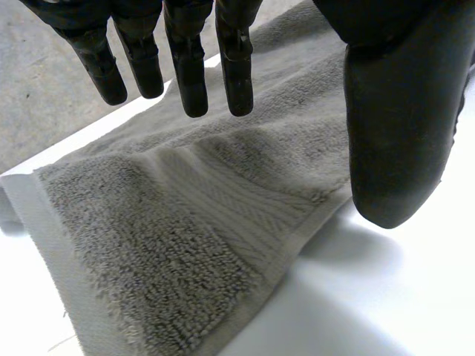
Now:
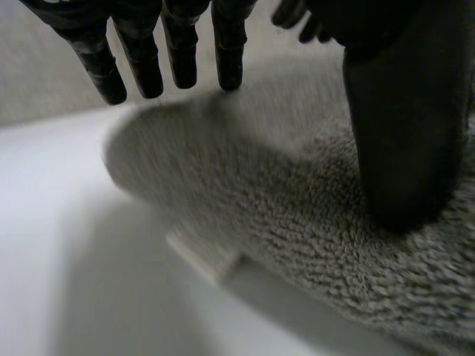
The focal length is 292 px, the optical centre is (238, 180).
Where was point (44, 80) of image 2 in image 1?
[80, 91]
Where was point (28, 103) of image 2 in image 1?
[75, 113]
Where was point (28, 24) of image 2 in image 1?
[56, 47]
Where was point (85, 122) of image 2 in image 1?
[123, 115]
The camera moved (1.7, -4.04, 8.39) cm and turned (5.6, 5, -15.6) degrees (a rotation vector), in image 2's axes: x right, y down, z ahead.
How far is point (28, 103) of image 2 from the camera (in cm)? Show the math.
In image 1: (75, 113)
Lens distortion: small
Without the rotation = (75, 113) rotated by (-5.6, -5, 15.6) degrees = (66, 94)
Disparity in x = 66 - 28 = 38 px
Pixels from centre = 66 - 238 = -172 px
Depth = (focal length * move right - pixels from centre * move ahead) / disparity = (292 * 1.7 - (-172) * 8.39) / 38 = (496.4 - (-1443.08)) / 38 = 1939.48 / 38 = 51.0 cm
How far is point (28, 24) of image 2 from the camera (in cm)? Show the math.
In image 1: (56, 47)
Lens distortion: small
Without the rotation = (56, 47) rotated by (-5.6, -5, 15.6) degrees = (69, 27)
Disparity in x = 69 - 28 = 41 px
Pixels from centre = 69 - 238 = -169 px
Depth = (focal length * move right - pixels from centre * move ahead) / disparity = (292 * 1.7 - (-169) * 8.39) / 41 = (496.4 - (-1417.91)) / 41 = 1914.31 / 41 = 46.7 cm
